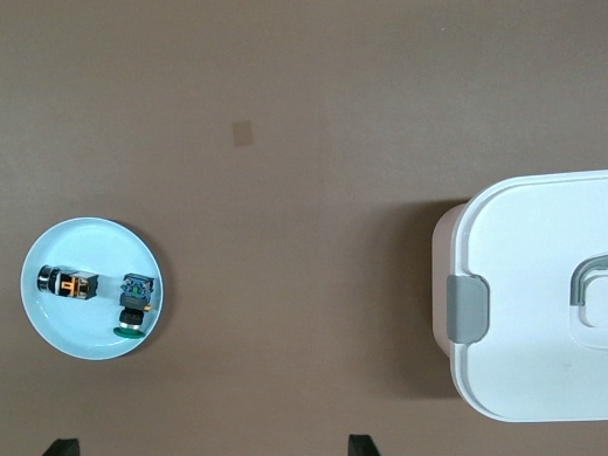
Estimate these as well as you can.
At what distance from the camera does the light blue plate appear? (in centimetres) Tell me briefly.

58.2 cm.

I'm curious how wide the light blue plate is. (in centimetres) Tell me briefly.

Somewhere near 18.3 cm.

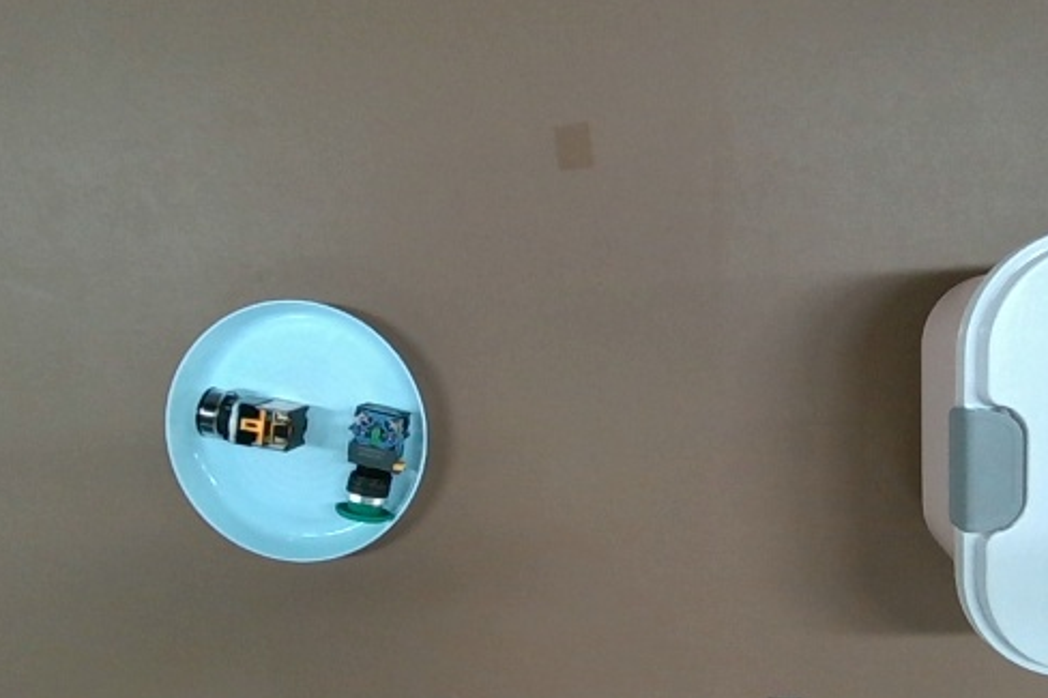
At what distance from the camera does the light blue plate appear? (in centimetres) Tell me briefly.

58.2 cm.

